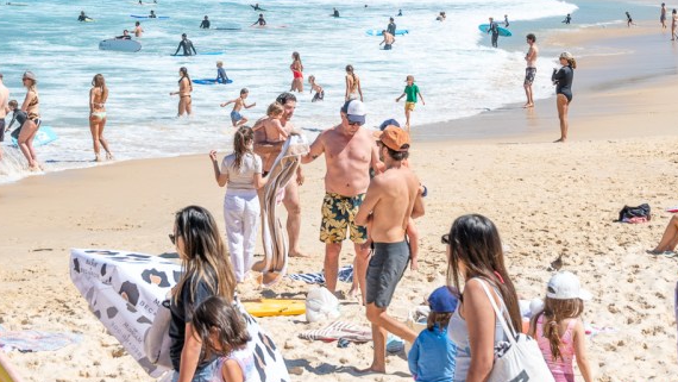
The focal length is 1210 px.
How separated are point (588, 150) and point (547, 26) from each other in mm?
29887

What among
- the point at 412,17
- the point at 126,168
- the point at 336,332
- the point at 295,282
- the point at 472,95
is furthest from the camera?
the point at 412,17

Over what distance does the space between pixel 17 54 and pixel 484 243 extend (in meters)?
30.3

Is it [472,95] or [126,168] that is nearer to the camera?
[126,168]

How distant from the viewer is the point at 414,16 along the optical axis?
164 feet

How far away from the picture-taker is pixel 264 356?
16.3 feet

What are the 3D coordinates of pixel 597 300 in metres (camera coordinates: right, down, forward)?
(1.76, 0.74, 8.35)

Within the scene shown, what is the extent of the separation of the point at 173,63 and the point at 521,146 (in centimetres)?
1468

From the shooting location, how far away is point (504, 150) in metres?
16.2

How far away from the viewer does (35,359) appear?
6823 millimetres

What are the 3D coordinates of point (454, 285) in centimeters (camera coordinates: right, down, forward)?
(39, 31, 410)

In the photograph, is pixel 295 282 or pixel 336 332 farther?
pixel 295 282

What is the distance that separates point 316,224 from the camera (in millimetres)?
11467

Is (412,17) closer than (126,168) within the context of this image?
No

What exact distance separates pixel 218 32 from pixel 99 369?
3592 centimetres

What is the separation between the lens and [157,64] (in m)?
29.3

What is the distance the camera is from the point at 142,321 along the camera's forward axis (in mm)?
5271

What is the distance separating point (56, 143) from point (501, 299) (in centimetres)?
1380

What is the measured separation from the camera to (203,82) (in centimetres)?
2489

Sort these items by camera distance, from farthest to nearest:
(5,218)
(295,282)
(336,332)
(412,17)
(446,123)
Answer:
1. (412,17)
2. (446,123)
3. (5,218)
4. (295,282)
5. (336,332)

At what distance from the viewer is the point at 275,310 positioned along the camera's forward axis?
796 cm

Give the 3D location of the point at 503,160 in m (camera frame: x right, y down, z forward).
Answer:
(2.06, -0.39, 15.22)

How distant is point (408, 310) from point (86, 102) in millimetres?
14509
